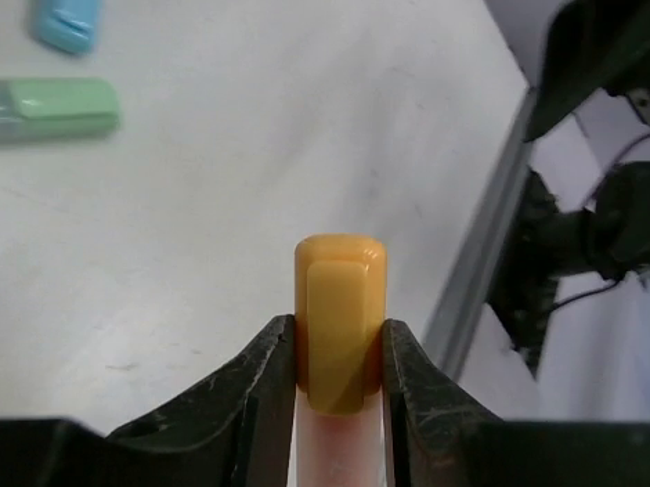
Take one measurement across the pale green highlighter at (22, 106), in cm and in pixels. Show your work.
Physical size ≈ 2.4 cm
Edges: (21, 80), (24, 140)
Size in pixels = √((24 - 21)² + (140 - 80)²) = 60 px
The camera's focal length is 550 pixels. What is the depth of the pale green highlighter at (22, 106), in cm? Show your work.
Depth = focal length · physical size / size in pixels = 550 · 2.4 / 60 = 22.0 cm
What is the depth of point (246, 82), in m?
0.312
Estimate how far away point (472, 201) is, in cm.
47.4
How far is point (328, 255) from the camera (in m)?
0.135
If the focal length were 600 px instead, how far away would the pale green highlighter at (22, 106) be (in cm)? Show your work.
Depth = focal length · physical size / size in pixels = 600 · 2.4 / 60 = 24.0 cm
